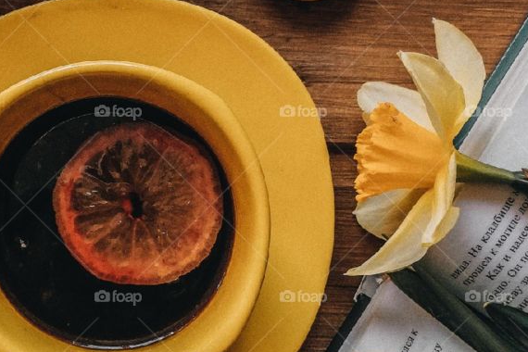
What's the actual width across the dried orange slice? (in millimetres) No need to be exact. Answer in JSON.
Answer: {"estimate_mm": 54}
Give the depth of the dried orange slice relative to the camera. (in millimetres) No need to be exact. Answer in JSON.
Answer: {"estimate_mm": 456}
